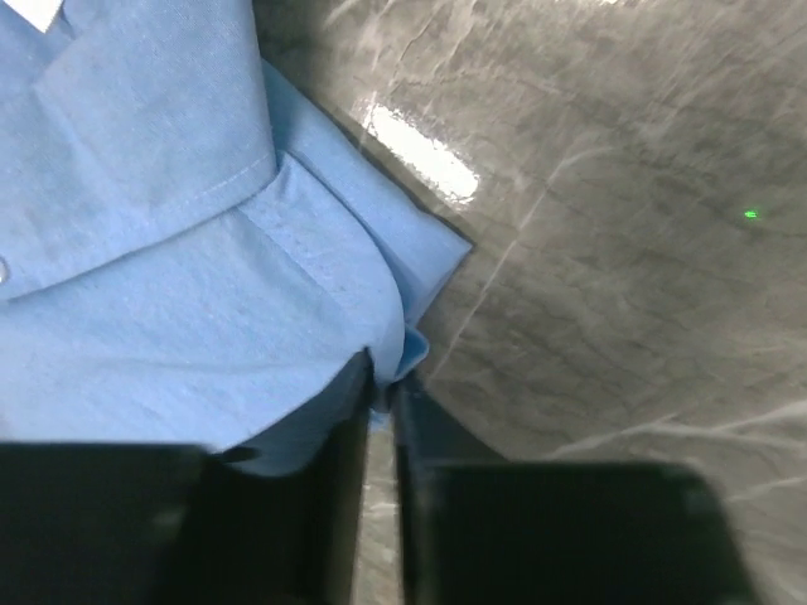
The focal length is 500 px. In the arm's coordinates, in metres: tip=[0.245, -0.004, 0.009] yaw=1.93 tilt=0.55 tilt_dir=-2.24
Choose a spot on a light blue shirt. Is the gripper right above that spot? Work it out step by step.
Light blue shirt: pixel (206, 251)
Where the gripper would land: (382, 364)
Error right in the image ~ -0.057 m
Error up in the image ~ 0.031 m
Image right, in the arm's axes = (cos(yaw), sin(yaw)) = (cos(1.93), sin(1.93)) = (-0.352, 0.936)
Image up, in the arm's axes = (-sin(yaw), cos(yaw)) = (-0.936, -0.352)
Move = error right * image right + error up * image up = -0.057 * (-0.352, 0.936) + 0.031 * (-0.936, -0.352) = (-0.009, -0.064) m
Goal = tip + move = (0.245, -0.004) + (-0.009, -0.064) = (0.236, -0.068) m
Length of the move = sqrt((-0.009)**2 + (-0.064)**2) = 0.065 m
Lined up (within 0.02 m)? 0.065 >= 0.02, so no
